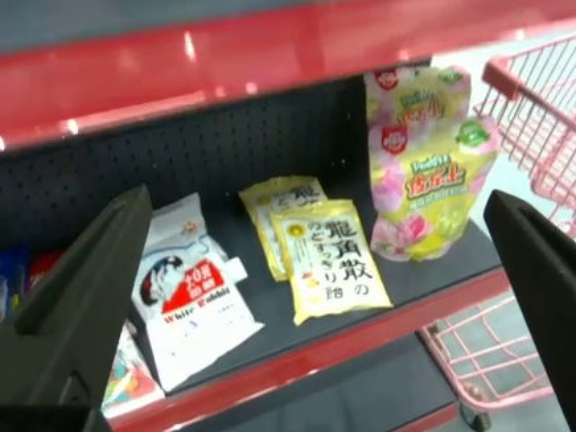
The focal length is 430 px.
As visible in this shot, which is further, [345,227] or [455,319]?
[455,319]

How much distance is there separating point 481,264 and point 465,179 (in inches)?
5.51

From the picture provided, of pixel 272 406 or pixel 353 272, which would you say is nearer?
pixel 353 272

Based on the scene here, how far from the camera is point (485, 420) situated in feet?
3.03

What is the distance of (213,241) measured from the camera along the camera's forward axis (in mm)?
615

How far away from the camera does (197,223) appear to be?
61.4cm

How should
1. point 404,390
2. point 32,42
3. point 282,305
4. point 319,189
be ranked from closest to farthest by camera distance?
point 32,42 → point 282,305 → point 319,189 → point 404,390

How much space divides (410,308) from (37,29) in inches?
20.28

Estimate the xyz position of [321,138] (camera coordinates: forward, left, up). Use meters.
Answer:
(0.714, -0.054, 0.127)

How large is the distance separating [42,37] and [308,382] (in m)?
0.83

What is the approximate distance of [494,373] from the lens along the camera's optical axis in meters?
1.00

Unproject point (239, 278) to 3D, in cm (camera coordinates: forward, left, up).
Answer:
(58.9, 6.6, -8.5)

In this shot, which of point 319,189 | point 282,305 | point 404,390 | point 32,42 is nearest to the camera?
point 32,42

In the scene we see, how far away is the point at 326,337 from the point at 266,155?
30.2 cm

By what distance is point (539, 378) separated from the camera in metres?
0.99

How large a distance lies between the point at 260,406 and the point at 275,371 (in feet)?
1.23

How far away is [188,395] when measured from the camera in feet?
1.66

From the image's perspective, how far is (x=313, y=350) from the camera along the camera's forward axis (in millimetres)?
545

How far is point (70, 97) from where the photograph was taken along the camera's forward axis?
8.45 inches

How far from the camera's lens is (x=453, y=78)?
2.173 ft

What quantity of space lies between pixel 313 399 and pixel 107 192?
569 mm

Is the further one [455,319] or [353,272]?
[455,319]

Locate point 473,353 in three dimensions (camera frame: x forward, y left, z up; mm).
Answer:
(937, -402, -299)
